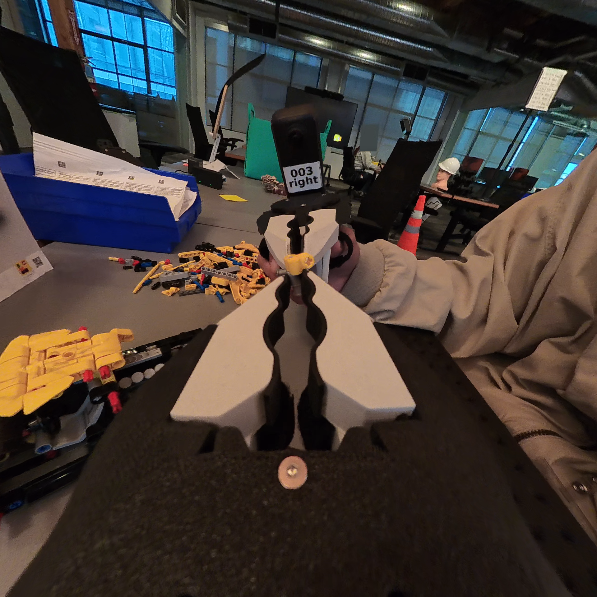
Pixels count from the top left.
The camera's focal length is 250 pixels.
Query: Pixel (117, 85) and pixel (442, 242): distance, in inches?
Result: 264.1 in
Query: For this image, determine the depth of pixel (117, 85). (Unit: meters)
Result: 4.967 m
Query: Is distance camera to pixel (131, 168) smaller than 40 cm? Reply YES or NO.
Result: NO
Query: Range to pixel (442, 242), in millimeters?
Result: 3237 mm
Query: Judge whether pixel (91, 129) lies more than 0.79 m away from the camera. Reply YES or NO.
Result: YES
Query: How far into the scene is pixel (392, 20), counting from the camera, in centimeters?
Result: 377.6 cm
